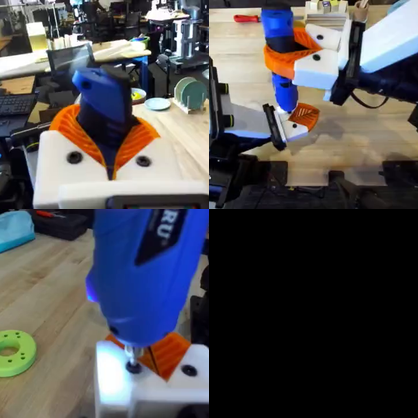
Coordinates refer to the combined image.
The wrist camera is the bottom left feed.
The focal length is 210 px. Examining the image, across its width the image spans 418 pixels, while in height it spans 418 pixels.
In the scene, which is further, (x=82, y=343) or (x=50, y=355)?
(x=82, y=343)

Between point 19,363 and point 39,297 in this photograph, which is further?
point 39,297

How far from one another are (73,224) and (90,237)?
107 millimetres

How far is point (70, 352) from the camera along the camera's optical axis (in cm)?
36.7

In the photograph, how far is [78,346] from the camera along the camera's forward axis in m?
0.381

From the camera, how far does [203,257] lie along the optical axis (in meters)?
0.866

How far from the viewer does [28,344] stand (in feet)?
1.111

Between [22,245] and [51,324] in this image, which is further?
[22,245]

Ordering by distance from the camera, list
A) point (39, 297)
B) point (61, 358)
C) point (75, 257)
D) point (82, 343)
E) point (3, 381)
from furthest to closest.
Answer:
point (75, 257)
point (39, 297)
point (82, 343)
point (61, 358)
point (3, 381)

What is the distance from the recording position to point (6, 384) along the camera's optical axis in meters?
0.296

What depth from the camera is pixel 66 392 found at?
305 mm

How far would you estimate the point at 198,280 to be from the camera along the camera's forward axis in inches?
27.18

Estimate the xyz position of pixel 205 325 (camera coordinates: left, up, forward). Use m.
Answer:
(-0.208, -0.026, 0.456)

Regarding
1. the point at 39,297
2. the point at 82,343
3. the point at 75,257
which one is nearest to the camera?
the point at 82,343

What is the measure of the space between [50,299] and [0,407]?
0.875 ft

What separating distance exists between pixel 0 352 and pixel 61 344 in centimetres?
10.4

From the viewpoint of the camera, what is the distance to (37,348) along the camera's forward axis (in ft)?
1.182

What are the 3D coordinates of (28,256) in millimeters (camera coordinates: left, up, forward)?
(238, 177, 644)

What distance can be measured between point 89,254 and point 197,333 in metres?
0.449

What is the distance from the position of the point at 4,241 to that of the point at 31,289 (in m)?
0.246

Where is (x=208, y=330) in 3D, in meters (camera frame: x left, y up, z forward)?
(-0.207, -0.035, 0.444)

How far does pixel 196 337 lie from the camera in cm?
44.0

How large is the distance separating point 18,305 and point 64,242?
1.373 feet
